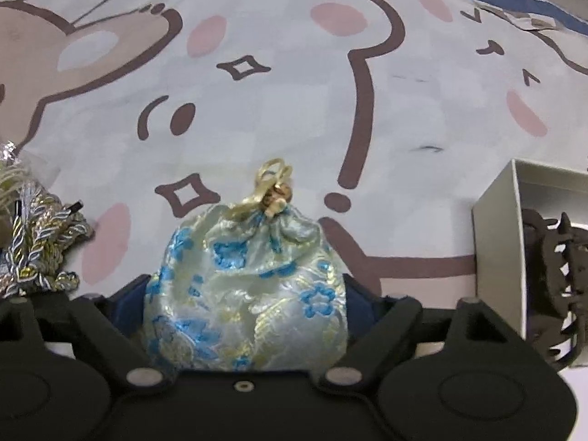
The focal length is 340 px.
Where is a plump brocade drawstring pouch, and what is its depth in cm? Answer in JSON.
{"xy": [248, 289], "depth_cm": 11.6}
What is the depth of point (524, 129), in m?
0.187
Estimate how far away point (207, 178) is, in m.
0.190
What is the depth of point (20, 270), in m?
0.144
